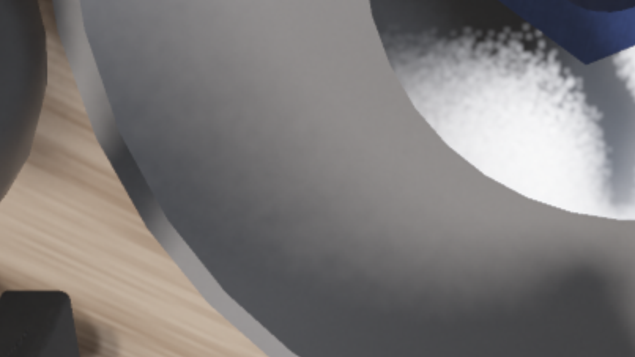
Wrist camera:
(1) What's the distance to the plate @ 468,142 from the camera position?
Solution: 118 mm.
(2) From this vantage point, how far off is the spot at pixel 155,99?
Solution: 99 mm.
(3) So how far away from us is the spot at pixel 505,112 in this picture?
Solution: 116 mm.
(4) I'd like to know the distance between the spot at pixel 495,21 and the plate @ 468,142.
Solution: 18 mm.
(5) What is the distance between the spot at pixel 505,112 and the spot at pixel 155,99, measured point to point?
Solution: 48 mm.
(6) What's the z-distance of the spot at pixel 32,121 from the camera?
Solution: 94 mm.
